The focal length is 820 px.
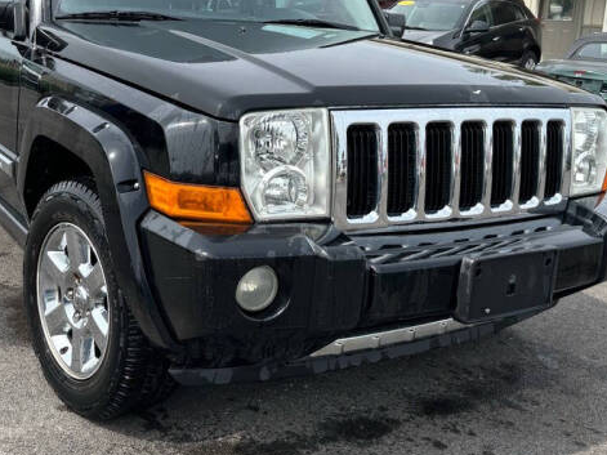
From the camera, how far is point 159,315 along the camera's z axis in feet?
7.64

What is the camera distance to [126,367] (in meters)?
2.58

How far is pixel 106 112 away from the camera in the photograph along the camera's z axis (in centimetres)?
257

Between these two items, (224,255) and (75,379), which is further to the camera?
(75,379)

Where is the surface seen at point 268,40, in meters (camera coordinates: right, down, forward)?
(-0.13, -0.71, 3.08)

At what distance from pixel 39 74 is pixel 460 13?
10236 millimetres

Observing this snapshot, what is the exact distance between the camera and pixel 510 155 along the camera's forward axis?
283 centimetres

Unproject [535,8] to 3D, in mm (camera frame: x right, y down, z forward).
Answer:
(5761, -5454, 20324)

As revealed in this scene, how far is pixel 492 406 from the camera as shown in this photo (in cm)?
320

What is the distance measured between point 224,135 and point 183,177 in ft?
0.55

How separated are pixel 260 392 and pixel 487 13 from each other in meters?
11.0

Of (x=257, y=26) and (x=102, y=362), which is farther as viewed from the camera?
(x=257, y=26)

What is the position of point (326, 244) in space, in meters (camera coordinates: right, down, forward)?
(0.07, 0.05, 2.38)

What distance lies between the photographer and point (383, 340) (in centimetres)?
253

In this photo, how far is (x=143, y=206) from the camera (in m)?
2.35

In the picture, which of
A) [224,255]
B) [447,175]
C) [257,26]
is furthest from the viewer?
[257,26]

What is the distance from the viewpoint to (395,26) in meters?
4.30

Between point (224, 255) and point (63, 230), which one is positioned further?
point (63, 230)

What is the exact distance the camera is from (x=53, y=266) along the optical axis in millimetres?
2916

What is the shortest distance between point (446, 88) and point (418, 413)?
122 centimetres

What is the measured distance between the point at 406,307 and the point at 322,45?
3.86ft

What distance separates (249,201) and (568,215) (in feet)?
4.29

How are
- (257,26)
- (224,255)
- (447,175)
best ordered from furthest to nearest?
(257,26), (447,175), (224,255)
